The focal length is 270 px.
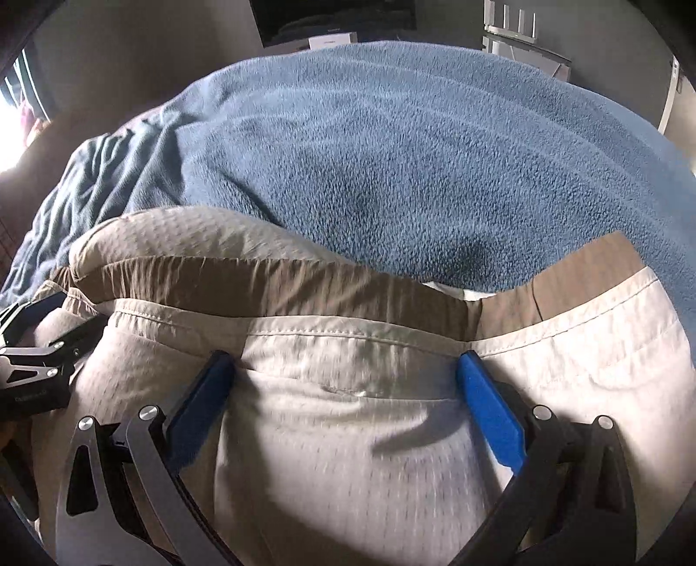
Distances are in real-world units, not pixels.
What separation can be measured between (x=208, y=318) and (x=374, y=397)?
80 mm

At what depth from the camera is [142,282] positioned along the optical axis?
4.24 inches

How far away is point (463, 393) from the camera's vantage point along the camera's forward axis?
102 millimetres

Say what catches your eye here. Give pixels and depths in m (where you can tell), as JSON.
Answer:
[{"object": "garment", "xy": [348, 457]}, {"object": "blanket", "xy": [412, 152], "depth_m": 0.170}, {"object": "waistband", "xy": [261, 286], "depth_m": 0.113}, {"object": "bright window", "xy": [12, 112]}]

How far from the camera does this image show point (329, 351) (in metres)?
0.098

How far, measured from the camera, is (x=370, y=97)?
202mm

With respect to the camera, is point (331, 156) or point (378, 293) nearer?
point (378, 293)

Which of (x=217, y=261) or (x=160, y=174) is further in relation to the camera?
(x=160, y=174)

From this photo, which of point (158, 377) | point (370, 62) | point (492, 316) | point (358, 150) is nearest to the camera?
point (158, 377)

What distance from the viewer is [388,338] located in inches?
3.94

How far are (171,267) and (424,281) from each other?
127mm

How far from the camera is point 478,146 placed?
0.506 feet

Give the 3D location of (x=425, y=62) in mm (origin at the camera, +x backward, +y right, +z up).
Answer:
(-203, 85, 235)

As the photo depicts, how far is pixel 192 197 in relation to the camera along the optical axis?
198 millimetres

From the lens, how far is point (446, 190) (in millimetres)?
154

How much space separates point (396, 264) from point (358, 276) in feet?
0.135

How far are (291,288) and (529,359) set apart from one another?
0.106 m

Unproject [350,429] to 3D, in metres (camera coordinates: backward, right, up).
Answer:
(-0.090, 0.002, -0.053)
